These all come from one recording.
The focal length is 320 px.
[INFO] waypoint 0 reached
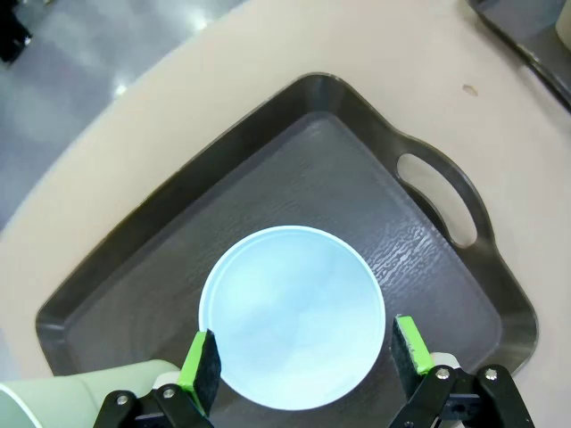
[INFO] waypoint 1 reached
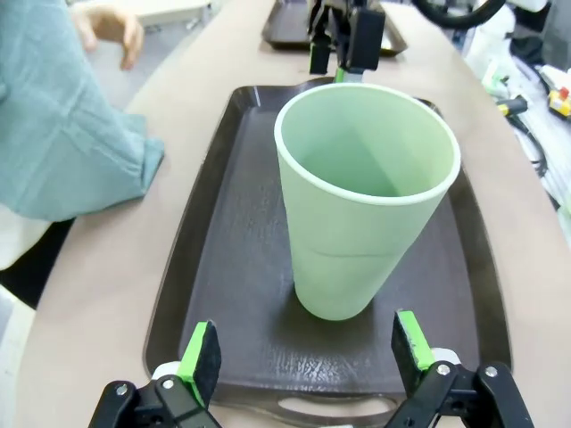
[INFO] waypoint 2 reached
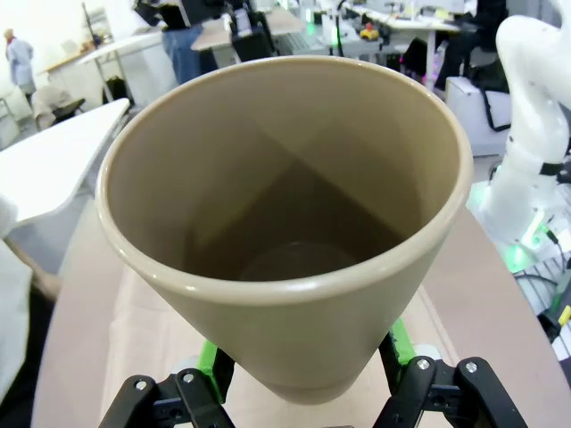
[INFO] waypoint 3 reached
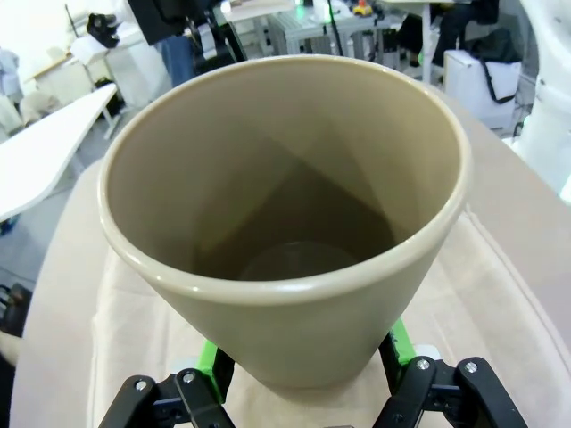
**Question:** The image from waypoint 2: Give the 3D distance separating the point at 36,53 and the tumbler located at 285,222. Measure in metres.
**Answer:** Around 5.388 meters.

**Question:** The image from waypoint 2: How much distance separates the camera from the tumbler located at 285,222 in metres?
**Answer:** Looks like 0.144 meters.

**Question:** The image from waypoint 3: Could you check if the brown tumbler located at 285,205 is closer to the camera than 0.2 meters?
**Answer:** yes

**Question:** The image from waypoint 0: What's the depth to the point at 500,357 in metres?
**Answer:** 0.197 meters.

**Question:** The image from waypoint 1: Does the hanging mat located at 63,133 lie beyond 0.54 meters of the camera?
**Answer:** no

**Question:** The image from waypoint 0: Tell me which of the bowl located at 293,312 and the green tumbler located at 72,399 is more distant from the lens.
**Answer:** The bowl is farther.

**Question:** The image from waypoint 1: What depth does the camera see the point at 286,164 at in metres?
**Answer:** The point at 286,164 sits about 0.132 meters away.

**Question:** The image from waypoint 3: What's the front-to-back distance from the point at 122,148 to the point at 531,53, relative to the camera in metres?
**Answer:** Approximately 2.150 meters.

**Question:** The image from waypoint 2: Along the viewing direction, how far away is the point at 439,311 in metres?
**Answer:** The camera is 0.307 meters from the point at 439,311.

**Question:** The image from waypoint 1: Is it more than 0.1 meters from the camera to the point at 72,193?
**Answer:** yes

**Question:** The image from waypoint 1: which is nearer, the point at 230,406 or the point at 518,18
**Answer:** It looks like the point at 230,406 is nearer.

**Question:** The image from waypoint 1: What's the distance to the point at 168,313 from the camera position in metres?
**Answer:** Estimated at 0.236 meters.

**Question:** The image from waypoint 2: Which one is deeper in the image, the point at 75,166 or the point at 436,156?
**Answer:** It's the point at 75,166.

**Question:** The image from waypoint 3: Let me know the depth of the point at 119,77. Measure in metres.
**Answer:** Looks like 2.878 meters.

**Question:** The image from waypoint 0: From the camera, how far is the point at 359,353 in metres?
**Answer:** I'd estimate 0.176 meters.

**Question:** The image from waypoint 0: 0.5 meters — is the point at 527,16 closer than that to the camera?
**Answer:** yes

